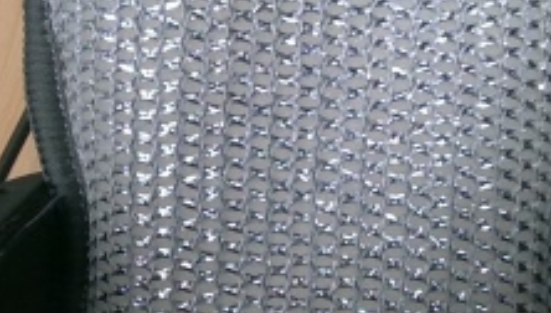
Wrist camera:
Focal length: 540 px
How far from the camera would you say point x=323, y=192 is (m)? about 0.076 m
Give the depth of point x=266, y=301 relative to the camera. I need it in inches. about 3.0 in
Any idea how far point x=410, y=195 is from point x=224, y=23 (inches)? about 1.4 in
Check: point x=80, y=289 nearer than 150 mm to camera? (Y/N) Y
